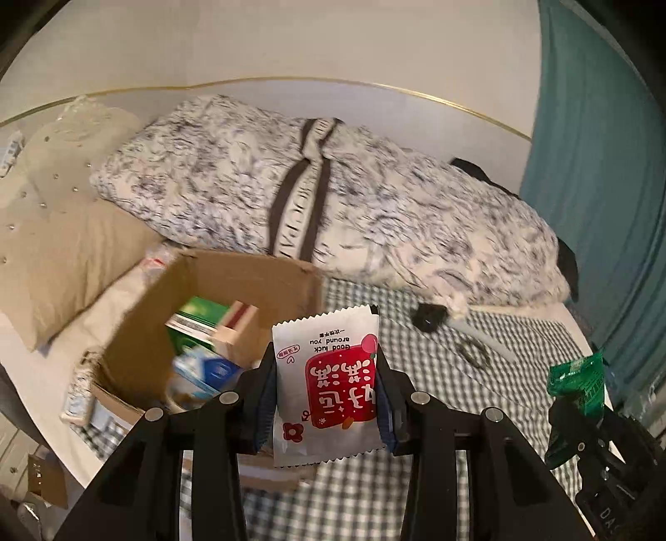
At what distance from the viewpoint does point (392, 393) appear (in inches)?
3.16

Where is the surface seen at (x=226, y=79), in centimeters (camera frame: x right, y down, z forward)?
(-57.8, -121.3, 107.0)

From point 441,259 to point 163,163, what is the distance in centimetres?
79.9

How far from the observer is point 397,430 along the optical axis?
0.07 metres

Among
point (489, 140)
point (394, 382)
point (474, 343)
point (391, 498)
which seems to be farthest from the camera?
point (489, 140)

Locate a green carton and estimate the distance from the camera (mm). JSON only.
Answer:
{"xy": [200, 321], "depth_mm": 327}

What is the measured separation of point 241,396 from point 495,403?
1.497 ft

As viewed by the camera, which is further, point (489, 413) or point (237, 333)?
point (237, 333)

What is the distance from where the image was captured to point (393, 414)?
71 mm

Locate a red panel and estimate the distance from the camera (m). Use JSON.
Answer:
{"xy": [329, 383], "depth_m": 0.095}

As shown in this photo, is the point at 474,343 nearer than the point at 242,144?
Yes

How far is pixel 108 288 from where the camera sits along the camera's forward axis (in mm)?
442

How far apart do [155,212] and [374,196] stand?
1.863 ft

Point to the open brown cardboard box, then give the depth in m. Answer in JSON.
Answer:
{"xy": [250, 271], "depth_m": 0.373}

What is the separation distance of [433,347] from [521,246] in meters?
0.47

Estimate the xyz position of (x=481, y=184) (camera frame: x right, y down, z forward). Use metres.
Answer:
(0.557, -0.355, 0.732)

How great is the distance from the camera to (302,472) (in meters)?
0.17

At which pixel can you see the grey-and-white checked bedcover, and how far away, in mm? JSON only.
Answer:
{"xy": [374, 496], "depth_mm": 227}

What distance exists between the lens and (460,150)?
1020 mm

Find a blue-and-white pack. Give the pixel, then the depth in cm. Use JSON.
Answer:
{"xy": [208, 371], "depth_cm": 25.9}

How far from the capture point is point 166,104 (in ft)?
3.39

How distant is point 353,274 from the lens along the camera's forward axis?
553mm
